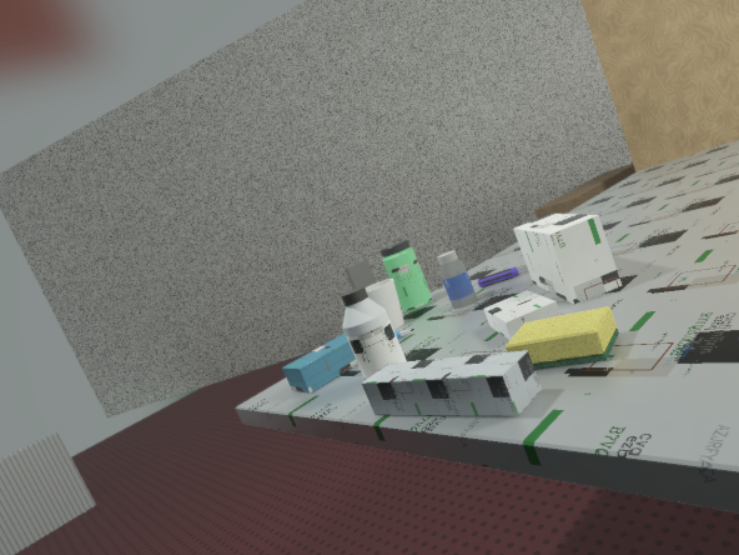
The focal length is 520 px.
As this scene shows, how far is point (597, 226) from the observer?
596mm

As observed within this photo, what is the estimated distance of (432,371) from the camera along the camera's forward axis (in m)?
0.472

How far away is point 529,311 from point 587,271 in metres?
0.100

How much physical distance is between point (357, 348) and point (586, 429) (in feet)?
1.006

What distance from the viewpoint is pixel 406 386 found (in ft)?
1.583

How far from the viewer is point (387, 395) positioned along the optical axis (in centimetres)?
50.7

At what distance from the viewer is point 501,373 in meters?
0.402

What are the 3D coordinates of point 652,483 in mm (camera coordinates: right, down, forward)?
(166, 121, 293)

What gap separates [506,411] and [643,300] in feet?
0.763

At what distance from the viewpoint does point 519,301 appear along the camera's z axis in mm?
622

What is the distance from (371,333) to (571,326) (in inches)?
8.92

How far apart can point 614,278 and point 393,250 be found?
1.367 feet

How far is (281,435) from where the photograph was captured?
108.55 inches

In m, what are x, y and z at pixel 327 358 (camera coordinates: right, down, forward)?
(-0.058, 0.112, 0.727)

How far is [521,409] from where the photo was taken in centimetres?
40.6

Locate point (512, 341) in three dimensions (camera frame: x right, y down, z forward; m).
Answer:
(0.136, 0.062, 0.486)

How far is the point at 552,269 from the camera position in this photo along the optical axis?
0.646 metres

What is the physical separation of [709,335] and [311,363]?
47.8 cm
